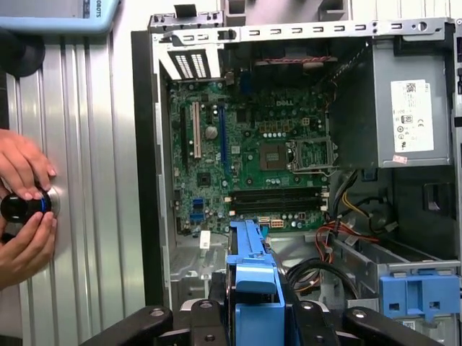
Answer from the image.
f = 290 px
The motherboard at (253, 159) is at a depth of 44.9 cm.
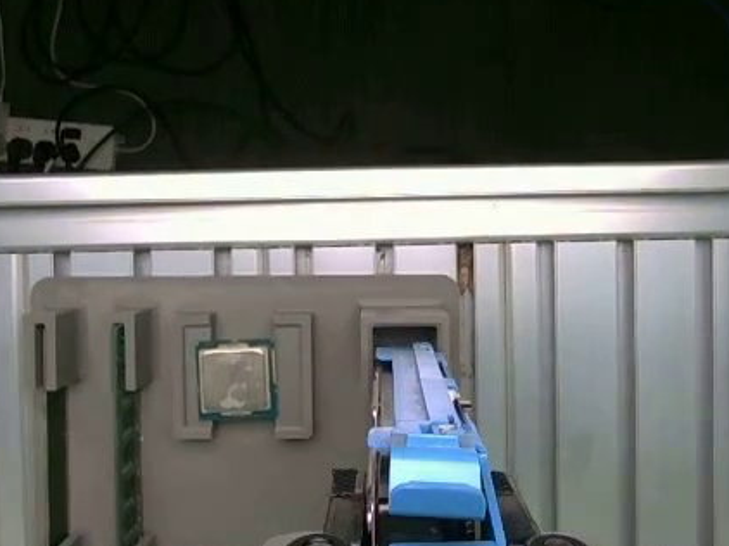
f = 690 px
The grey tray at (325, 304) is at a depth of 33.0 cm.
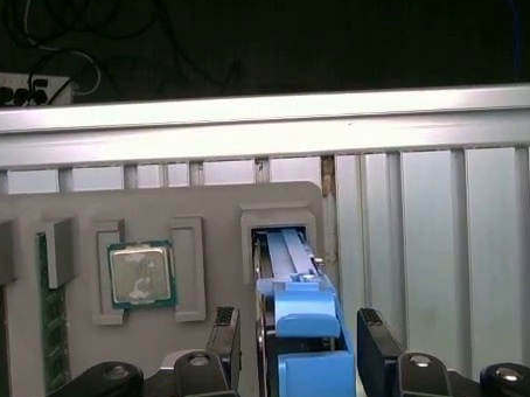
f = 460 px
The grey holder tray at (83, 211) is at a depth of 27.0 cm.
